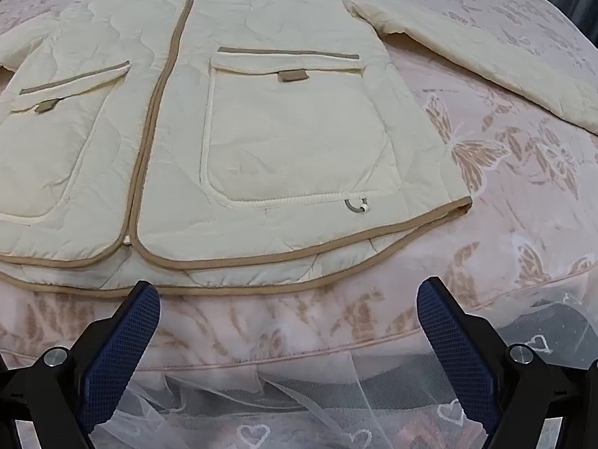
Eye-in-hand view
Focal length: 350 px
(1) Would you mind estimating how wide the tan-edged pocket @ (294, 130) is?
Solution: Close to 6.2 in.
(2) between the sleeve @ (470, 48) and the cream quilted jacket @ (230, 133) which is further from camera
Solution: It's the sleeve.
